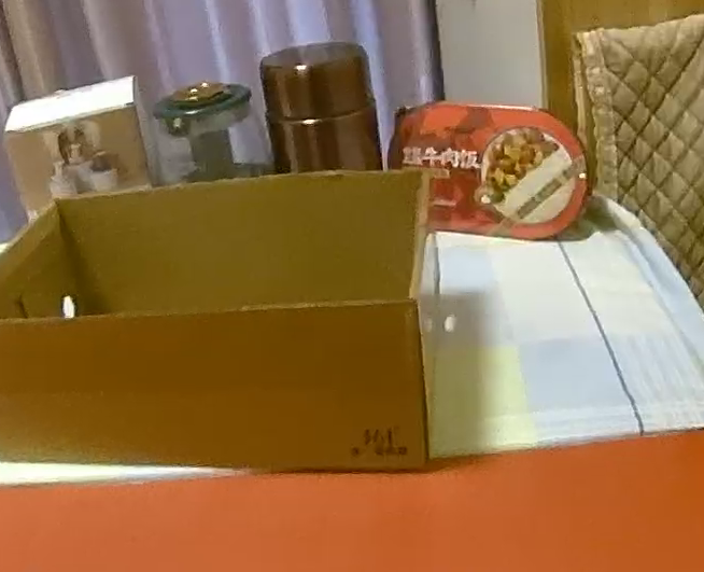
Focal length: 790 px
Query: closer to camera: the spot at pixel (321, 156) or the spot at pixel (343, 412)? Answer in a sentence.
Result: Weighing the spot at pixel (321, 156) against the spot at pixel (343, 412) for camera distance, the nearer is the spot at pixel (343, 412).
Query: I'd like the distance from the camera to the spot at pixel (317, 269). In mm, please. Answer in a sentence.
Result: Seen from the camera, the spot at pixel (317, 269) lies at a depth of 692 millimetres.
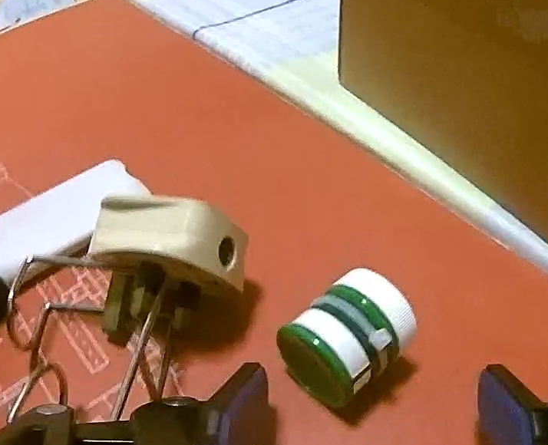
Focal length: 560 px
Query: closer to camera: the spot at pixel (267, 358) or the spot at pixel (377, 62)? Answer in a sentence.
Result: Weighing the spot at pixel (267, 358) against the spot at pixel (377, 62) for camera distance, the nearer is the spot at pixel (267, 358).
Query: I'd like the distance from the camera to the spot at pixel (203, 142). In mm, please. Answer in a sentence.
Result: Seen from the camera, the spot at pixel (203, 142) lies at a depth of 271 millimetres.
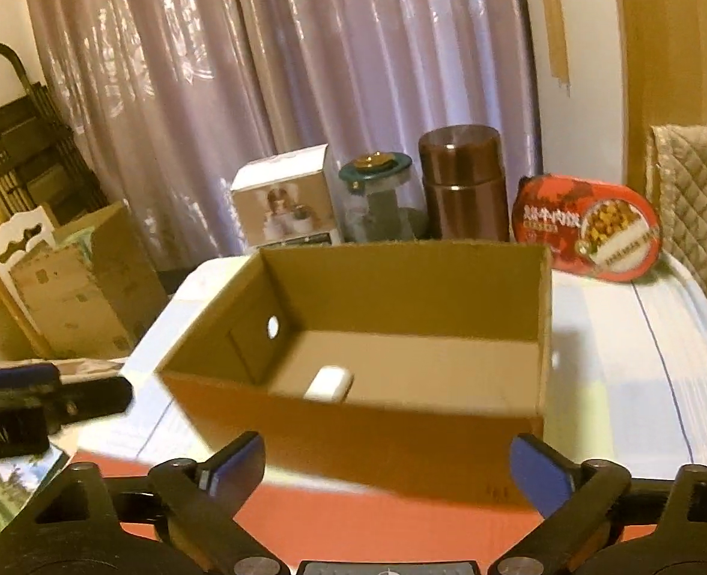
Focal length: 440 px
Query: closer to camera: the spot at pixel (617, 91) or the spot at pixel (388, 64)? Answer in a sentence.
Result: Weighing the spot at pixel (617, 91) against the spot at pixel (388, 64) for camera distance, the nearer is the spot at pixel (617, 91).
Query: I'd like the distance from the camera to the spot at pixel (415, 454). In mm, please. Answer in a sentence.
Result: Seen from the camera, the spot at pixel (415, 454) lies at a depth of 310 millimetres.
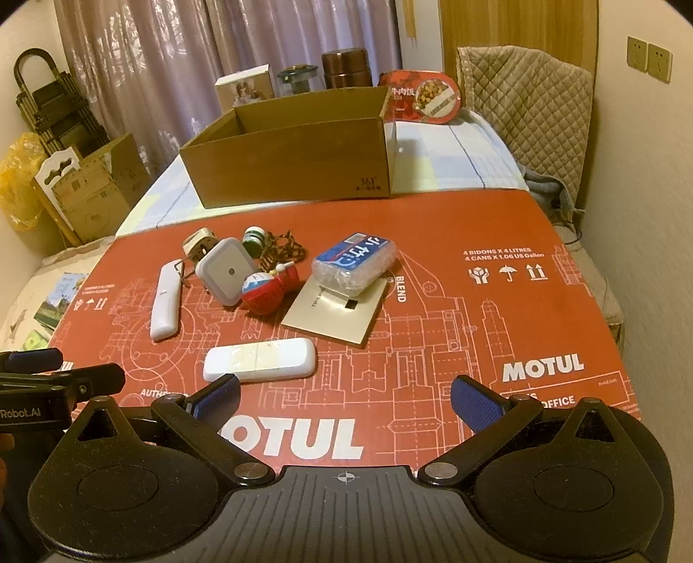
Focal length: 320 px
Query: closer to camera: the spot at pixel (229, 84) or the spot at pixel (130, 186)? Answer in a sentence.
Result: Weighing the spot at pixel (229, 84) against the spot at pixel (130, 186) for camera distance, the nearer is the spot at pixel (229, 84).
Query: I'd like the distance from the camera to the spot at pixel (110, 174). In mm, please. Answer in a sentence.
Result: Seen from the camera, the spot at pixel (110, 174) lies at a depth of 977 millimetres.
